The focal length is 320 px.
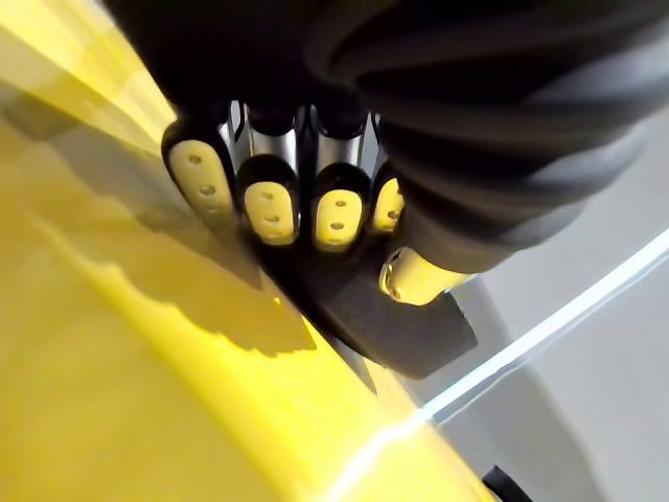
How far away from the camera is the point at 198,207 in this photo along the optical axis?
0.277 feet

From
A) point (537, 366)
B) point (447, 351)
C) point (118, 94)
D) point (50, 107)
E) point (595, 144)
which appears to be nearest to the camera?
point (595, 144)

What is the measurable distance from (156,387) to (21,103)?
0.198ft

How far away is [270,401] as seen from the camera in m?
0.05

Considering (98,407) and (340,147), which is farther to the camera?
(340,147)

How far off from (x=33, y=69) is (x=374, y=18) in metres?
0.08

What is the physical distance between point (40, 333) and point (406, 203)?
78mm

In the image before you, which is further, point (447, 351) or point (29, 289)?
point (447, 351)

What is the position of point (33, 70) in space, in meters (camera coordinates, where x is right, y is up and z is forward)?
(-0.067, 0.042, 0.067)

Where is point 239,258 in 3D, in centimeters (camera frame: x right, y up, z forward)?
(-2.6, 0.1, 8.0)

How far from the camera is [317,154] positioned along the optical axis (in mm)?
83

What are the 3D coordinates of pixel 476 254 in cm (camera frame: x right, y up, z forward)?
(2.8, 0.2, 6.5)

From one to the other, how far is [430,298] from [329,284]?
3.0 centimetres

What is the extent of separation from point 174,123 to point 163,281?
3.7cm

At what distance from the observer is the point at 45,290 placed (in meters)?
0.05

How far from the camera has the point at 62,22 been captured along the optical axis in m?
0.09

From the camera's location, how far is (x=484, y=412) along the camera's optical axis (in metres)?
0.79

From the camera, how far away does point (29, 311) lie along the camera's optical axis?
6.4cm

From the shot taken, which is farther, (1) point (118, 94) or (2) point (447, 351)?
(2) point (447, 351)

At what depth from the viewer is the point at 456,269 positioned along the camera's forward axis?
7.3 centimetres

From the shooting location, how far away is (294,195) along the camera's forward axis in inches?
3.23

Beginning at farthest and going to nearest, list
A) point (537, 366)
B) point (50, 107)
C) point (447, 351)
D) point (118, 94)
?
point (537, 366) → point (447, 351) → point (118, 94) → point (50, 107)

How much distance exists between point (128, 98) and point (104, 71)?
0.01m
